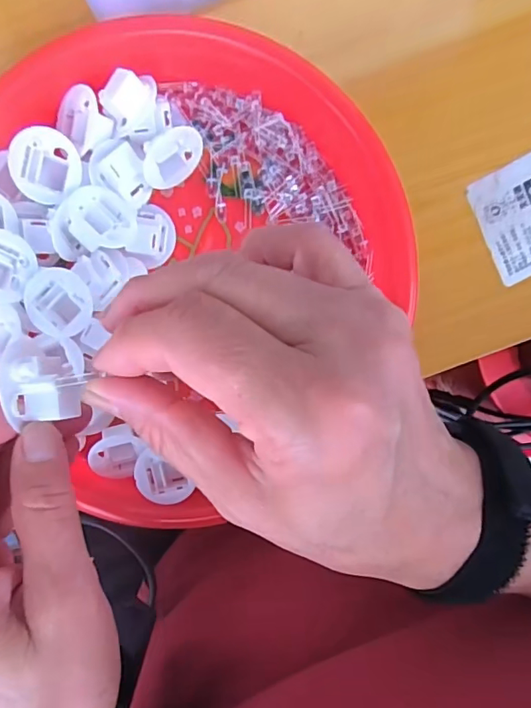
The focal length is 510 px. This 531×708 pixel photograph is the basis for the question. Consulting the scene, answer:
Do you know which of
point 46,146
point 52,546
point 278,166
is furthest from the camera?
point 278,166

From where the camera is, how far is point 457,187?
0.989 ft

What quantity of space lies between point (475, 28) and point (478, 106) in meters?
0.038

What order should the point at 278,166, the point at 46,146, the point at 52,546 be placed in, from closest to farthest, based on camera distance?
1. the point at 52,546
2. the point at 46,146
3. the point at 278,166

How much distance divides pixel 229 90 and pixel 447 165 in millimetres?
123

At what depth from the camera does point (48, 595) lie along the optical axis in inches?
5.65

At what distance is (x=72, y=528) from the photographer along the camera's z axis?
0.156 m

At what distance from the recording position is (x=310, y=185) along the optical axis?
0.285m

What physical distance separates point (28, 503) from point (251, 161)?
207 millimetres

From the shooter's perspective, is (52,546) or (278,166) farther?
(278,166)

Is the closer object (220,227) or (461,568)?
(461,568)

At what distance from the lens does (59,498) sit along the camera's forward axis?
15.7cm

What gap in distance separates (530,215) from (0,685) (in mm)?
328

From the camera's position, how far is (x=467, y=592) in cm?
16.5

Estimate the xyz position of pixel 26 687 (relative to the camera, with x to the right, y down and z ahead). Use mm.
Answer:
(-73, 102, 136)

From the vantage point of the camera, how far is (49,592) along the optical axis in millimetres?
144

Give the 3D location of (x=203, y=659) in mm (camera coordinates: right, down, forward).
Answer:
(-32, 161, 244)

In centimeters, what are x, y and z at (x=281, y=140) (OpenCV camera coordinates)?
(0.7, -10.7, 28.3)

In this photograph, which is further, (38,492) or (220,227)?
(220,227)

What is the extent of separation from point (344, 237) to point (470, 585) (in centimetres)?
18.7

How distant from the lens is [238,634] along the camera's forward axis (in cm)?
24.5

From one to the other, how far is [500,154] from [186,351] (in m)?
0.251

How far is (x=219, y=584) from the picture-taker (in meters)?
0.281
